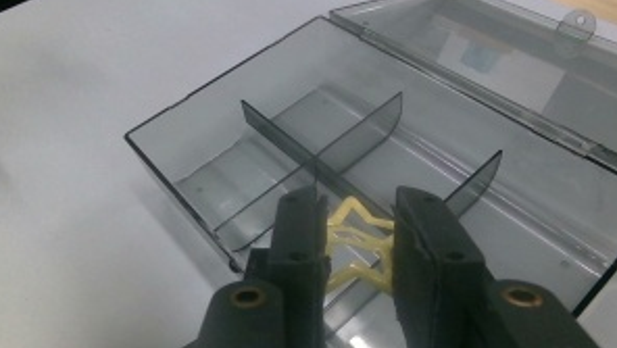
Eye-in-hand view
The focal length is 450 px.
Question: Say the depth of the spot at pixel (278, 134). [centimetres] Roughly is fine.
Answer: 23

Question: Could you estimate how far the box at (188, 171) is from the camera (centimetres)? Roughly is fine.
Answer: 24

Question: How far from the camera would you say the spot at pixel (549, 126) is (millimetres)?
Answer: 178

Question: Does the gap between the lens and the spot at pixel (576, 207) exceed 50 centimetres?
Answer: No.

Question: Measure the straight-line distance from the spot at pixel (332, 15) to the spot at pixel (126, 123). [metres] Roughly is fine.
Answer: 0.14

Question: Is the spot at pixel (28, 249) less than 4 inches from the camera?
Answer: No.

